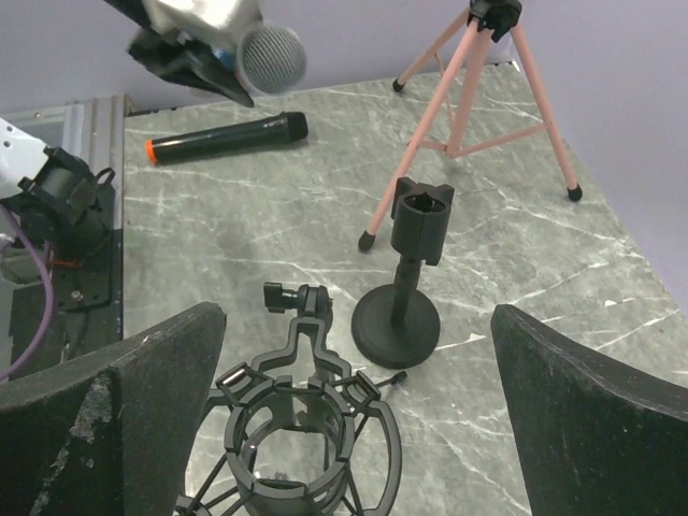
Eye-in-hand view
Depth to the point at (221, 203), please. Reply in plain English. The distance between the lens and the point at (221, 203) is 68.9 cm.
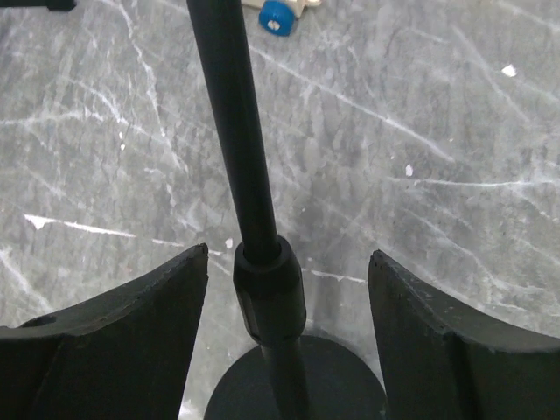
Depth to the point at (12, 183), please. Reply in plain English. The distance between the lens and the point at (12, 183) is 32.8 cm.
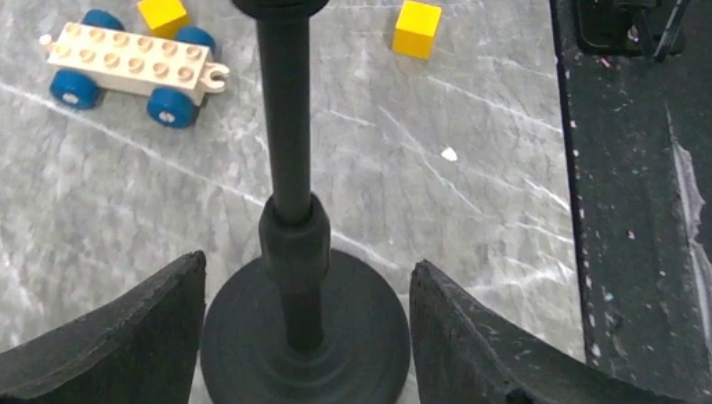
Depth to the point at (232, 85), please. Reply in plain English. The distance between the lens and the point at (232, 85) is 39.0 cm.
